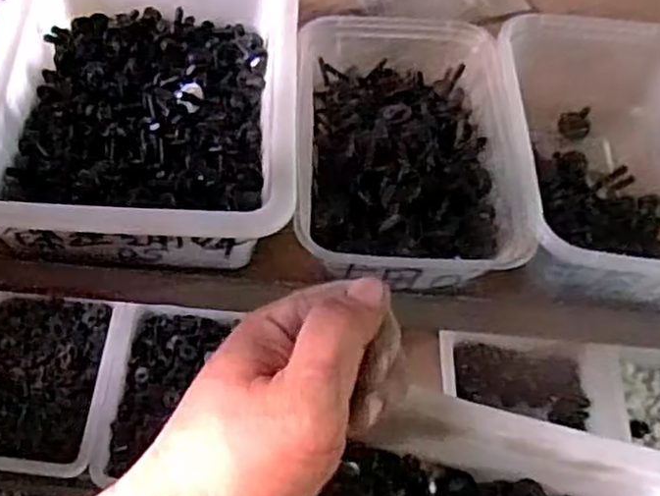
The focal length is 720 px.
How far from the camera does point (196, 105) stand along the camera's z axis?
0.433 m

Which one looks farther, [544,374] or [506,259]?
[544,374]

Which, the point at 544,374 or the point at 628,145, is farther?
the point at 544,374

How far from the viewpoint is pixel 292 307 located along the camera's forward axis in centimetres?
30.0

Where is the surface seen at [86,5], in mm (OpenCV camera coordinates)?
(-169, -169, 482)

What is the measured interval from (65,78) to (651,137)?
36.2 cm

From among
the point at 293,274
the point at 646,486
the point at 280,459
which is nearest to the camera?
the point at 280,459

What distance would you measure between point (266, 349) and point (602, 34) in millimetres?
308

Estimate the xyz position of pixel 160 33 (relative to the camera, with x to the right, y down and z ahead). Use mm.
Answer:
(-116, -146, 479)

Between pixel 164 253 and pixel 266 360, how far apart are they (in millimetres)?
129

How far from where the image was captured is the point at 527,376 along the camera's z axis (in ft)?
2.946

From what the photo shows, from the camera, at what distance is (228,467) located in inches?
10.33

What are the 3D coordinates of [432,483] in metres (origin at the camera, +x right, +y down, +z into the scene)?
(0.046, 0.109, 0.348)

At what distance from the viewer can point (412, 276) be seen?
37.1 cm

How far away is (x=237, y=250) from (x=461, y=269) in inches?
4.52

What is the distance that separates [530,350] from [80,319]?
53.3cm

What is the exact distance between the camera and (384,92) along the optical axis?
446mm

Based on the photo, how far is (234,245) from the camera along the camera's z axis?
1.253ft

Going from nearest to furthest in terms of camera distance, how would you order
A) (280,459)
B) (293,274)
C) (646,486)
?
(280,459), (646,486), (293,274)

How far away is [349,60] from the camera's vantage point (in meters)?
0.519

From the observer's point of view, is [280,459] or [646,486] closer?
[280,459]

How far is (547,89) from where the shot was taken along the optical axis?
484mm

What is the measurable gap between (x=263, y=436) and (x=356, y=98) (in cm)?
24.1
